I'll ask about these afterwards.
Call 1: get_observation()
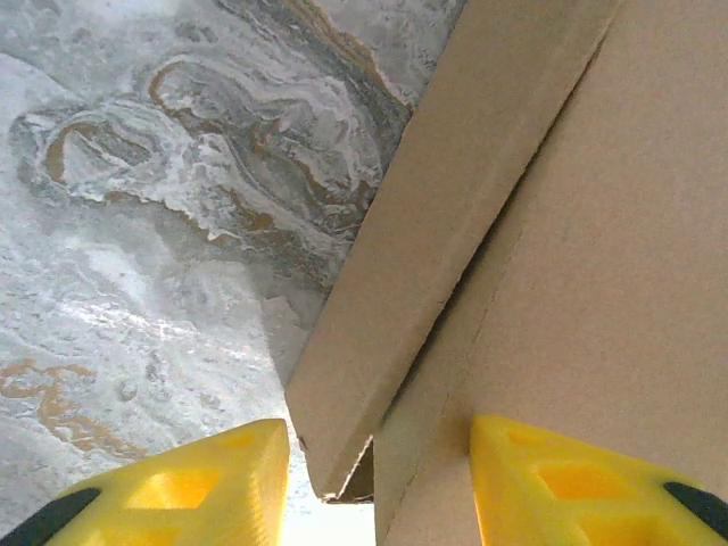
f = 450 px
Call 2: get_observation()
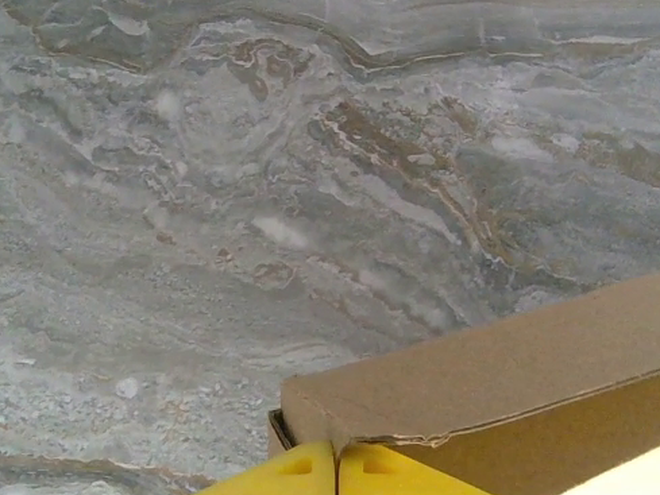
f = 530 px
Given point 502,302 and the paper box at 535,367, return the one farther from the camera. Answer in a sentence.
It's point 502,302.
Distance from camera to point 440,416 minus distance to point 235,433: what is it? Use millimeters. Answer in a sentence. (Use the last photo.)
That's about -168 mm.
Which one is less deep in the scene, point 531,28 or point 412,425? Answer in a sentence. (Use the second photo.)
I'd say point 412,425.
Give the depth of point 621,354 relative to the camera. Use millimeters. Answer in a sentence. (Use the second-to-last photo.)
It's about 101 mm away.
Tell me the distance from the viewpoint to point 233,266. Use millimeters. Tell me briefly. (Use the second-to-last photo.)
Around 120 mm.
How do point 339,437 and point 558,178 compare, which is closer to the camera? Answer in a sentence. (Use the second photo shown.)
Point 339,437 is closest.
